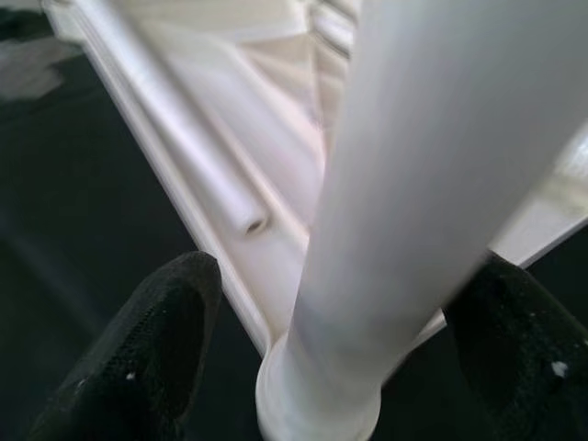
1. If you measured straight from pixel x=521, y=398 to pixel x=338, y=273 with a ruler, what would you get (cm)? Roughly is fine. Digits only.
4
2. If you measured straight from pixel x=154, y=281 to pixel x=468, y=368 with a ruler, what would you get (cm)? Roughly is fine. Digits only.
7
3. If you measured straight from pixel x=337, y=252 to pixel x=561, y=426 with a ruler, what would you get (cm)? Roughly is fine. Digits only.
4
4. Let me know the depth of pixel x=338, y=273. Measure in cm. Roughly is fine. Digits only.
7
